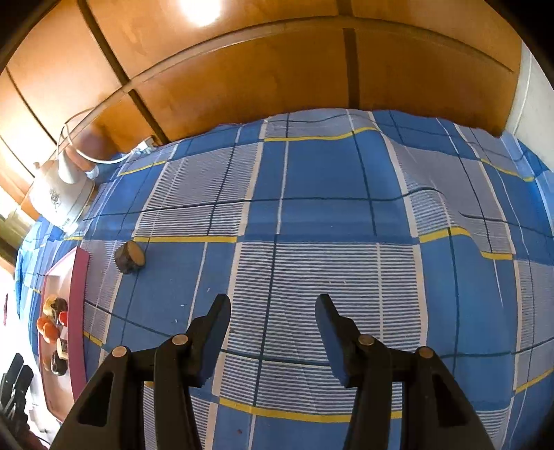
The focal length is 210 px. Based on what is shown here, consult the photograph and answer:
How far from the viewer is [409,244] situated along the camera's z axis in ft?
0.56

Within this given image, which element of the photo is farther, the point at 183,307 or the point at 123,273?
the point at 123,273

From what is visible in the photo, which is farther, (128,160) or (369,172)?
(128,160)

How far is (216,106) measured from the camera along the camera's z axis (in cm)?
31.7

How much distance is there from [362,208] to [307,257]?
0.247 feet

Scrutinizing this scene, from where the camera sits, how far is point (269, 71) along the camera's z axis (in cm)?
25.5

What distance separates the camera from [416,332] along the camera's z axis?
0.436 ft

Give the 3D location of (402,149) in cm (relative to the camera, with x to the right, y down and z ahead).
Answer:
(15.6, -11.2, 20.5)

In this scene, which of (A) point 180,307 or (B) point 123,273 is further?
(B) point 123,273

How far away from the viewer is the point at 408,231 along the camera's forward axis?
0.17 metres

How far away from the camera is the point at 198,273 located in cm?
20.7

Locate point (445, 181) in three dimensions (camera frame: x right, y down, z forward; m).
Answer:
(0.208, -0.073, 0.186)

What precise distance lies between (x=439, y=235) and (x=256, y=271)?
174 mm

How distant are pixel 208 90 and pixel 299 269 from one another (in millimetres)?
331

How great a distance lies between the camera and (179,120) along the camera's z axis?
13.46 inches

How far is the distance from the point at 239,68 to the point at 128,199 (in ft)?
0.94

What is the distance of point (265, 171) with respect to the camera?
251 millimetres
